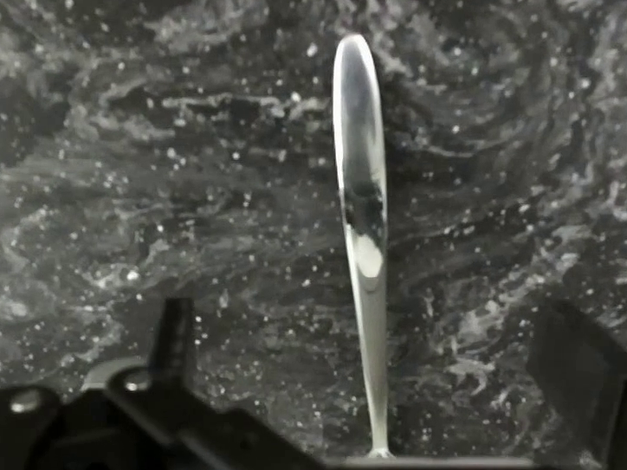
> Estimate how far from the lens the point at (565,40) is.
0.167 m
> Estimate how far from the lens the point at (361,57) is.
0.162 m
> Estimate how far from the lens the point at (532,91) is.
0.172 m
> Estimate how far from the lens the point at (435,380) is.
0.205 m
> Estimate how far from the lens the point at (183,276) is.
0.185 m
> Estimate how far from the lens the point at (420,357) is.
0.201 m
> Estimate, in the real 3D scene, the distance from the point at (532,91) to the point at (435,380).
0.091 m
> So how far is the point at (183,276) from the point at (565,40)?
0.119 m
